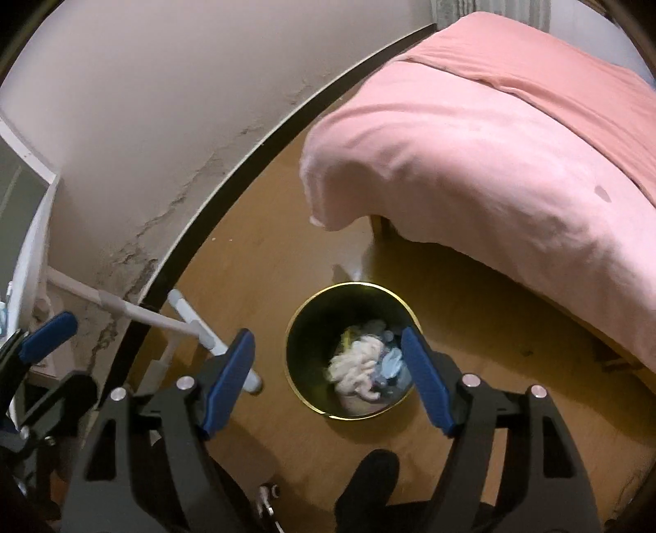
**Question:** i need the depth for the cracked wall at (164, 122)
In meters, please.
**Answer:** Maybe 0.554 m.

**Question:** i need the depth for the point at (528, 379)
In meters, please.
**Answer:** Maybe 0.482 m.

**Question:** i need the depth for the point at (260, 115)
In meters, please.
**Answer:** Maybe 0.849 m.

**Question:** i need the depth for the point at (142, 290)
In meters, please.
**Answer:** Maybe 0.763 m.

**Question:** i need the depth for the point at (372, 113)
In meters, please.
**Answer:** Maybe 0.324 m.

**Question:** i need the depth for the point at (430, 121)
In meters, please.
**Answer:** Maybe 0.299 m.

